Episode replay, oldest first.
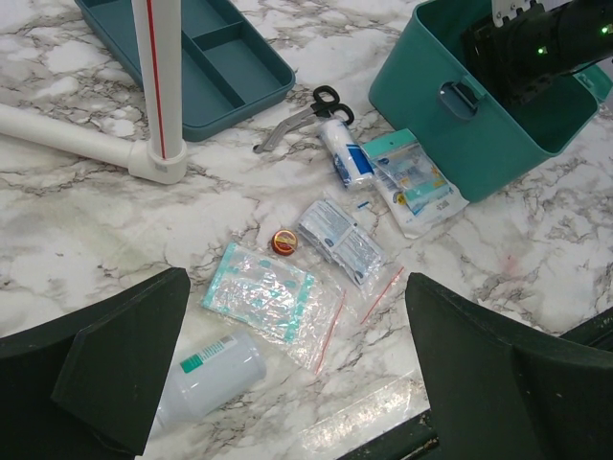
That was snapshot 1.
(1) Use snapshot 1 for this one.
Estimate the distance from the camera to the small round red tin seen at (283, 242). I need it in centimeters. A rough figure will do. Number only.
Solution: 37
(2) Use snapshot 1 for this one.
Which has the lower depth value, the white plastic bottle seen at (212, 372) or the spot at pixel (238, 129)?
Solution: white plastic bottle seen at (212, 372)
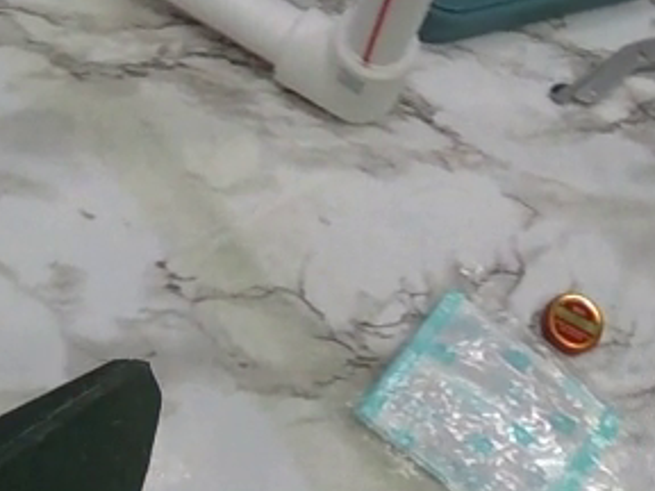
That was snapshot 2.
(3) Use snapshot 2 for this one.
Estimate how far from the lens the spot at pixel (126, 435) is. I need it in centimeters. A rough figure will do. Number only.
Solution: 14
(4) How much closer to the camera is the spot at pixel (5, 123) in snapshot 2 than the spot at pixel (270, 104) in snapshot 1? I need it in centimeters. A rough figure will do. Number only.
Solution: 8
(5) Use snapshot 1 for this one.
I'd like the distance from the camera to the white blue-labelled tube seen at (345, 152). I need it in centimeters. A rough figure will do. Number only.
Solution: 42
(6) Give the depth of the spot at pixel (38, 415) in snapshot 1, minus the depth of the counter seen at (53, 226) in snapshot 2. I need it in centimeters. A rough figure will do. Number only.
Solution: -28
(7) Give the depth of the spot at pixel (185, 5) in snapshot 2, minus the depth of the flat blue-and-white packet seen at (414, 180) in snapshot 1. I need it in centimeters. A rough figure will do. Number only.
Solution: -6
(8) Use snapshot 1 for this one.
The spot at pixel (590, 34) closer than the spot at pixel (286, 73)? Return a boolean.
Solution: true
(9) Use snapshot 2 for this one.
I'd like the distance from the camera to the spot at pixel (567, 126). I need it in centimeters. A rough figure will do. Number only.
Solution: 40
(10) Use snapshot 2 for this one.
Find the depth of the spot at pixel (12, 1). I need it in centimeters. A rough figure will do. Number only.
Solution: 38
